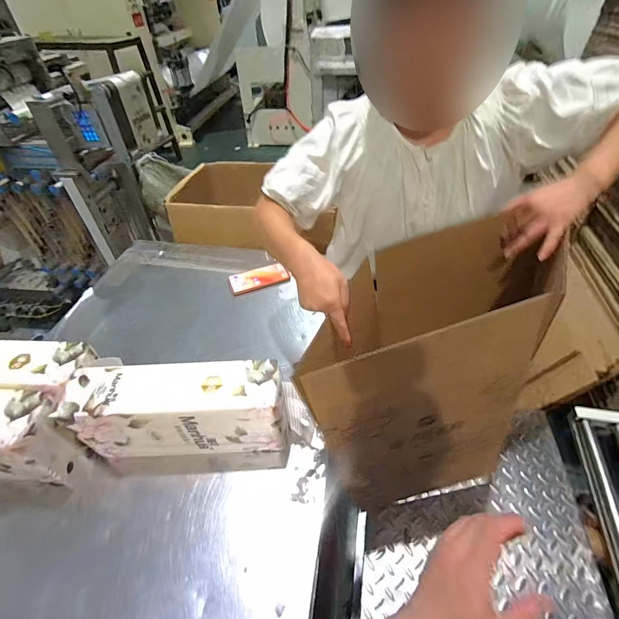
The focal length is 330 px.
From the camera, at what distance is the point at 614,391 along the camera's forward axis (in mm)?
1096

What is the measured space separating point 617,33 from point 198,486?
1.830 meters

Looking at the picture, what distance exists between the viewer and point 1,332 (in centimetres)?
161.3

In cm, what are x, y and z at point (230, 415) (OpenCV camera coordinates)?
(-12.0, 16.1, 50.8)

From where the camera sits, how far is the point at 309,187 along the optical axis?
622 millimetres

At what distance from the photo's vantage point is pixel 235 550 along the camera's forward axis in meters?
0.500

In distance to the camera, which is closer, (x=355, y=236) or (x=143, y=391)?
(x=143, y=391)

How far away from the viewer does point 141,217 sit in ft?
5.409

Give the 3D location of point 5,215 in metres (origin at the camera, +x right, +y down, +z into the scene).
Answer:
(-1.408, -0.436, 1.548)

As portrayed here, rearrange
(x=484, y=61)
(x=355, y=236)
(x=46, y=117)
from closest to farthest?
(x=484, y=61)
(x=355, y=236)
(x=46, y=117)

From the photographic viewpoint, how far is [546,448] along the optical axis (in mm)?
892

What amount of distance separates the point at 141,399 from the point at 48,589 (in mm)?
300

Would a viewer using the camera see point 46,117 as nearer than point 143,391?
No

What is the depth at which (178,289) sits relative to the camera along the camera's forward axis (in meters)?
0.890

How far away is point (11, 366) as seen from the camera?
54.6 cm

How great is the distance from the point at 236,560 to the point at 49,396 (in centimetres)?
37.6

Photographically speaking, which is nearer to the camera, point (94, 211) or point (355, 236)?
point (355, 236)

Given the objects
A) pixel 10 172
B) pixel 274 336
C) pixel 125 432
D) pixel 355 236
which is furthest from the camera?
pixel 10 172

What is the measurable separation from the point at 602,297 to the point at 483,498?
818 millimetres

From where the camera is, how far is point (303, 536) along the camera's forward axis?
50.8cm

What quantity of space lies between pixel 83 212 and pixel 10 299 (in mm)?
922

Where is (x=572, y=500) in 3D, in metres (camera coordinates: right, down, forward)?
(0.634, 0.461, 0.807)

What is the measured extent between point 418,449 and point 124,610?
1.710 feet
